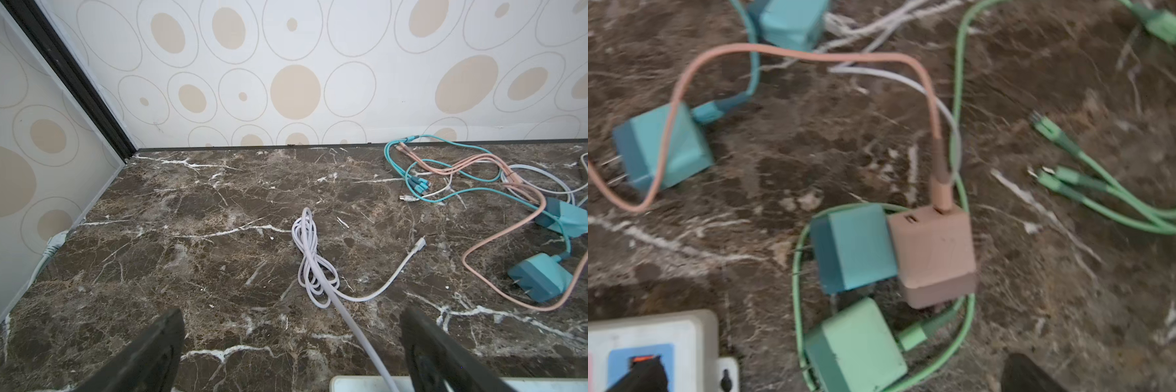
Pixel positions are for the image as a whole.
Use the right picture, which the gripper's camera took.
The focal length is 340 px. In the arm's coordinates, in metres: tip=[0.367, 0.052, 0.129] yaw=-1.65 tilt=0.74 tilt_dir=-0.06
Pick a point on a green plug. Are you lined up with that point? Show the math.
Green plug: pixel (853, 354)
Spot straight below the gripper: (834, 329)
Gap right in the picture ≈ 0.010 m
Gap up in the picture ≈ -0.011 m
Picture right, in the arm's axes = (cos(yaw), sin(yaw)) = (cos(-1.65), sin(-1.65)) = (-0.079, -0.997)
Picture up, in the arm's axes = (-sin(yaw), cos(yaw)) = (0.997, -0.079)
Move = gap right · picture right + gap up · picture up = 0.010 · (-0.079, -0.997) + (-0.011) · (0.997, -0.079) = (-0.012, -0.009) m
Goal = tip + move = (0.367, 0.052) + (-0.012, -0.009) = (0.355, 0.043) m
Distance to move = √((-0.012)² + (-0.009)²) = 0.015 m
Lined up (within 0.02 m)? 0.015 < 0.02, so yes
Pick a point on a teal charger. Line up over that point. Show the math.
Teal charger: pixel (853, 252)
Spot straight below the gripper: (834, 329)
Gap right in the picture ≈ 0.011 m
Gap up in the picture ≈ 0.038 m
Picture right, in the arm's axes = (cos(yaw), sin(yaw)) = (cos(-1.65), sin(-1.65)) = (-0.079, -0.997)
Picture up, in the arm's axes = (-sin(yaw), cos(yaw)) = (0.997, -0.079)
Move = gap right · picture right + gap up · picture up = 0.011 · (-0.079, -0.997) + 0.038 · (0.997, -0.079) = (0.037, -0.014) m
Goal = tip + move = (0.367, 0.052) + (0.037, -0.014) = (0.404, 0.038) m
Distance to move = √(0.037² + (-0.014)²) = 0.040 m
Lined up already (within 0.02 m)? 0.040 ≥ 0.02, so no
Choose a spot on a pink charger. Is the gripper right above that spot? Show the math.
Pink charger: pixel (932, 252)
Spot straight below the gripper: (834, 329)
Gap right in the picture ≈ 0.052 m
Gap up in the picture ≈ 0.036 m
Picture right, in the arm's axes = (cos(yaw), sin(yaw)) = (cos(-1.65), sin(-1.65)) = (-0.079, -0.997)
Picture up, in the arm's axes = (-sin(yaw), cos(yaw)) = (0.997, -0.079)
Move = gap right · picture right + gap up · picture up = 0.052 · (-0.079, -0.997) + 0.036 · (0.997, -0.079) = (0.032, -0.055) m
Goal = tip + move = (0.367, 0.052) + (0.032, -0.055) = (0.399, -0.003) m
Distance to move = √(0.032² + (-0.055)²) = 0.064 m
Lined up (within 0.02 m)? 0.064 ≥ 0.02, so no
